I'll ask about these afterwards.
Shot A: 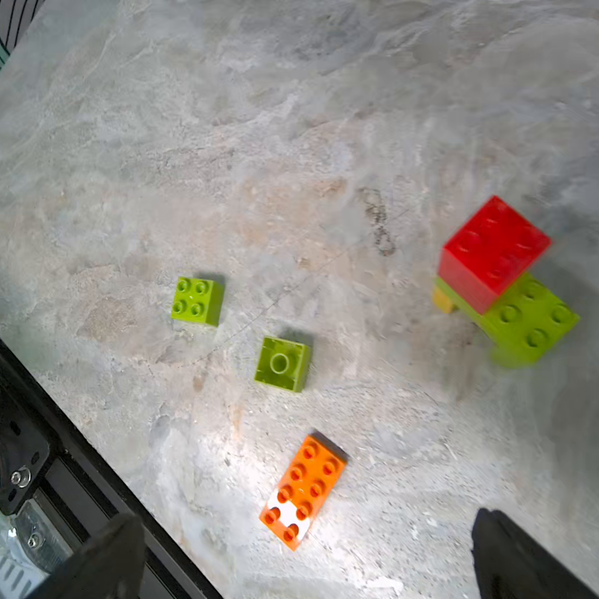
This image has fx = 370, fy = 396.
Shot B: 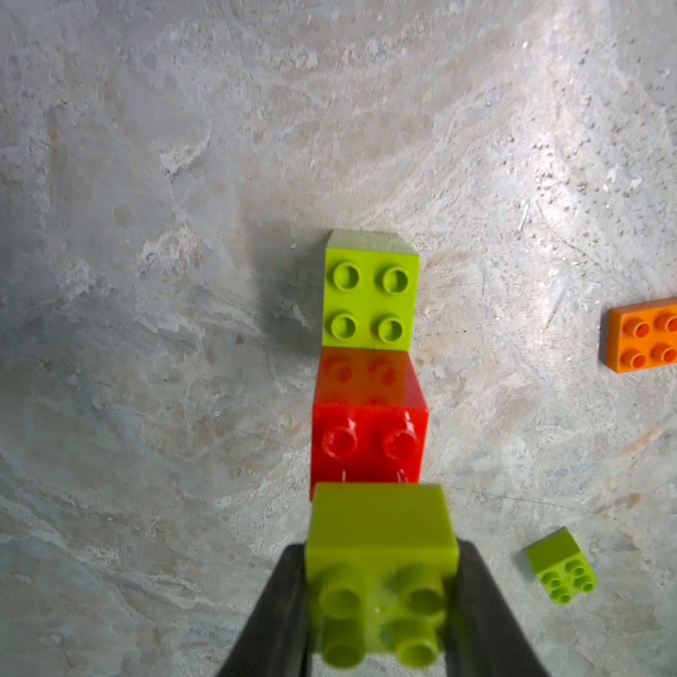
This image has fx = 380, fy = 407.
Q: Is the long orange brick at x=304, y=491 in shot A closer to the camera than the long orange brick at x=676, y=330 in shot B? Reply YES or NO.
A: NO.
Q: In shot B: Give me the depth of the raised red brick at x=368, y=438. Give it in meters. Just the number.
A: 0.113
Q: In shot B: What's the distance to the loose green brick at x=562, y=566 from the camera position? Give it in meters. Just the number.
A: 0.247
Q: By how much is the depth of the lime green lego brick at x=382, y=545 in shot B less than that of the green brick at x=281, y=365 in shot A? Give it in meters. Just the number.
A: 0.183
